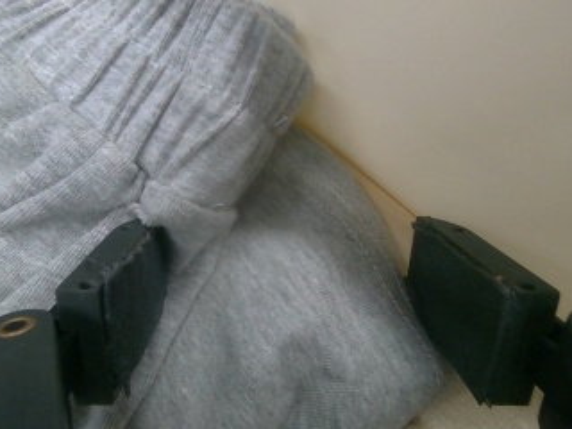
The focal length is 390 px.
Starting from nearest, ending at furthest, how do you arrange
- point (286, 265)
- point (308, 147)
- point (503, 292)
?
point (503, 292), point (286, 265), point (308, 147)

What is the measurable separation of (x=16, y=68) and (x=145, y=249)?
0.053m

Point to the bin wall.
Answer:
(479, 115)

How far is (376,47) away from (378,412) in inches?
4.01

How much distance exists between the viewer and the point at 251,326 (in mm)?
83

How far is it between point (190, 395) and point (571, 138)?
109 mm

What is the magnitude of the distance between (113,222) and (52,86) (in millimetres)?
33

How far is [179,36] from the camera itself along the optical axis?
77mm

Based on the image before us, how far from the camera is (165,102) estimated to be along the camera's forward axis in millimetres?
78

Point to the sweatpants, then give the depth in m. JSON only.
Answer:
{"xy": [8, 161], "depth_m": 0.080}

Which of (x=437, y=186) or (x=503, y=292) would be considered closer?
(x=503, y=292)

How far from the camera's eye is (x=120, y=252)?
7.0 centimetres

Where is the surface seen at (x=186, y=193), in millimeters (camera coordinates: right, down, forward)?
(-21, -4, 82)

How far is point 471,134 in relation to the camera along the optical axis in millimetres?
114

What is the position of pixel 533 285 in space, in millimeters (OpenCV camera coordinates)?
(41, 12, 68)

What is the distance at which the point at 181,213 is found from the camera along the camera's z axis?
0.082m

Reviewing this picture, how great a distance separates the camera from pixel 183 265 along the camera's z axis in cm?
8.7

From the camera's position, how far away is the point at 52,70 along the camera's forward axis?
0.081 metres
